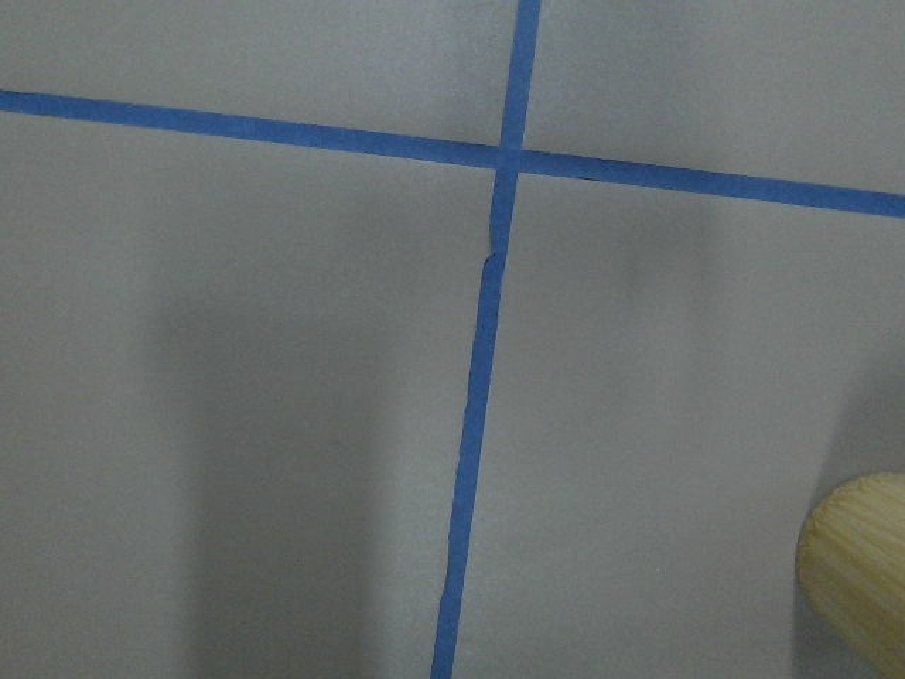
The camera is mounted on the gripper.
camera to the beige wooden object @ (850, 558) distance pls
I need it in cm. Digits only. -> 27
